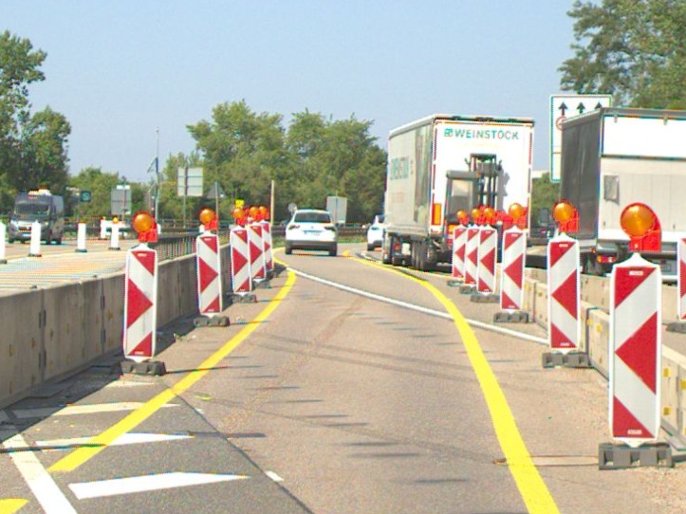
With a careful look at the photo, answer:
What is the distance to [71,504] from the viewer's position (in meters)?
17.1

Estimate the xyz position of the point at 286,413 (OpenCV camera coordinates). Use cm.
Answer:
(-44, 123, 2553)

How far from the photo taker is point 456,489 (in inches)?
718

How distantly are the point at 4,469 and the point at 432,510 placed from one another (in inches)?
132

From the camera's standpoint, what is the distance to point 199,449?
2134 centimetres

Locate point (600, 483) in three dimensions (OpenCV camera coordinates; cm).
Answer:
(148, 129, 1872)

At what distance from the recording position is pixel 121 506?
16926 mm

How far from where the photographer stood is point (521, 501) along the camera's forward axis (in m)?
17.5

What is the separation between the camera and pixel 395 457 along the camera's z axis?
20509mm

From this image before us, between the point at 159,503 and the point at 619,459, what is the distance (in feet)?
12.8

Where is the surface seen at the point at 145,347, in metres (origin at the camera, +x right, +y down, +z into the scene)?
(-2.04, 0.93, 33.56)

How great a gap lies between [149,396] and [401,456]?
680 cm

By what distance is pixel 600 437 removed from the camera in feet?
73.0

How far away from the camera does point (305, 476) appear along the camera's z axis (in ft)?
63.3

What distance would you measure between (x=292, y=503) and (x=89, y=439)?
4.83 metres

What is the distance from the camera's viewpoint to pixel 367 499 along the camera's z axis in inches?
699

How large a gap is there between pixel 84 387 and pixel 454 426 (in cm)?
549

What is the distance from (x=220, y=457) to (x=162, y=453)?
0.55m
